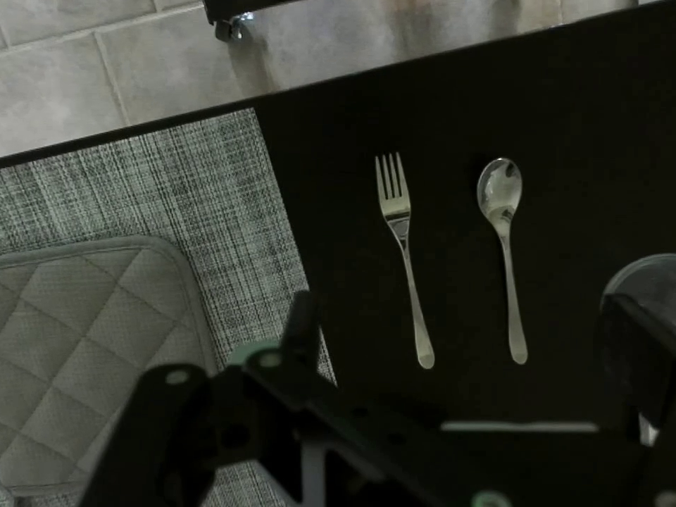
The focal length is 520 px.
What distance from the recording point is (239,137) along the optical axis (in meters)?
0.37

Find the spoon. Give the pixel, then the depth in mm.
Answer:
(509, 271), 397 mm

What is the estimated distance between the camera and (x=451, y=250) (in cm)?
39.9

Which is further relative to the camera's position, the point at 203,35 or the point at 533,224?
the point at 203,35

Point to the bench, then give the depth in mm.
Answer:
[610, 162], 377 mm

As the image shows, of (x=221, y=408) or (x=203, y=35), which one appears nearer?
(x=221, y=408)

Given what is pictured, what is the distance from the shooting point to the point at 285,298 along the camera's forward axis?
41.1cm

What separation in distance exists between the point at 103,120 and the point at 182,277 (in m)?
0.86

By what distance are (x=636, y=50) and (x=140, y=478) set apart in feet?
1.32

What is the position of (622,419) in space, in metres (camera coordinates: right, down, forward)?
(0.248, 0.145, 0.441)

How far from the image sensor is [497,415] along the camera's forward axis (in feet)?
1.45

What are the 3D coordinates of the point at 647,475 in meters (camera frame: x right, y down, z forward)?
(0.044, 0.032, 0.072)

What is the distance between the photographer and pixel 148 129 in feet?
1.23

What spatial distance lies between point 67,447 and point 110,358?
93 mm

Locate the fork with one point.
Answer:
(408, 264)

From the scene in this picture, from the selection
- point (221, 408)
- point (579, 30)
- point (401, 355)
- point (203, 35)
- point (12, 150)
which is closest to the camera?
point (221, 408)

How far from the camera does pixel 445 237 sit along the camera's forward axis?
1.299 ft

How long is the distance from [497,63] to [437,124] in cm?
5.7

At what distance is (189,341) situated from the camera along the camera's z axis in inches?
16.24

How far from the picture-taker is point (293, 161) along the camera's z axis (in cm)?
38.0
